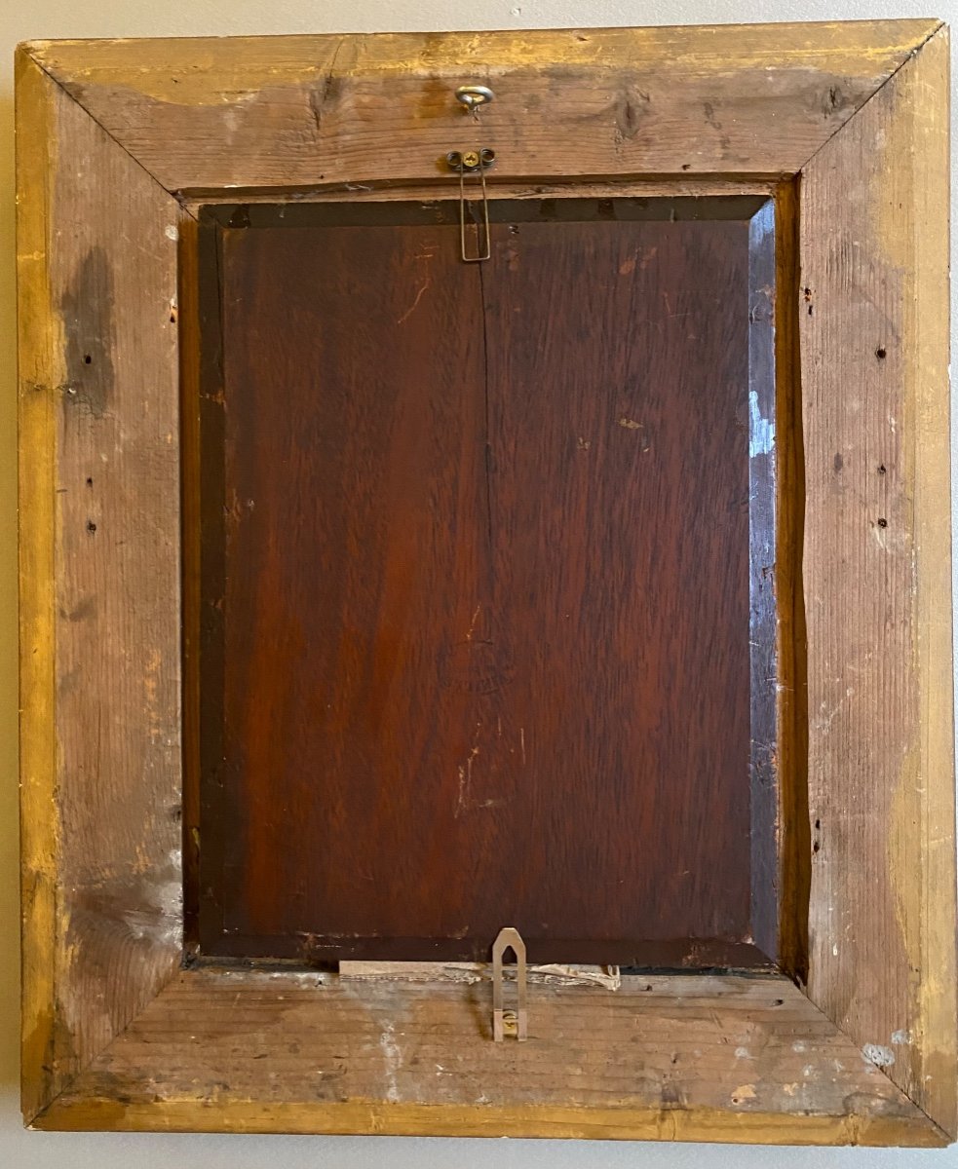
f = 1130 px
Query: Estimate how far from the lens the dark brown wood panel located at (480,585) is. Give it in centimetres. Digits only.
Result: 52.2
Query: Now find how far the brass hanging hardware located at (482,223) is from the dark brown wood panel located at (480,585). Give it in centimetres. Digits only.
Result: 16.7
Query: Let me know the depth of point (42,223). Give it in centimetres. Digits only.
Result: 52.9
Query: Estimate the camera's range to the brass hanging hardware located at (482,223). Give it in centimetres. Digits only.
Result: 51.9
Query: What's the distance from my viewpoint to point (870,726) in centimetres? Digits only.
Result: 51.9
Query: Distance of point (859,932) from the lens in centimetres? Digits only.
Result: 51.8
